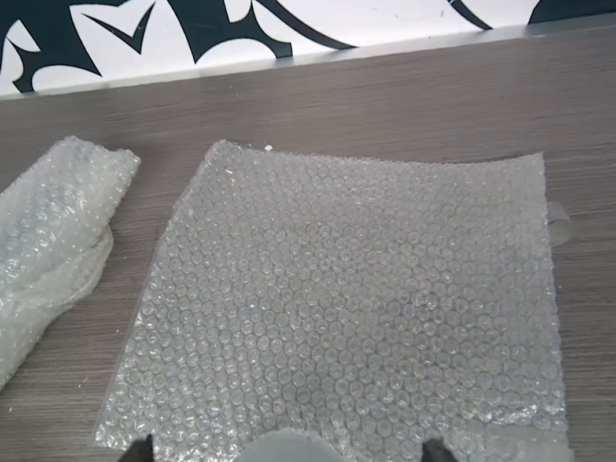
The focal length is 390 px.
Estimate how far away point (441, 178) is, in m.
0.34
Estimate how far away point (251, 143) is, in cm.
39.3
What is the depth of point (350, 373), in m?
0.27
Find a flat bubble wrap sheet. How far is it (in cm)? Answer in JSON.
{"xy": [343, 296], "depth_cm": 29.5}
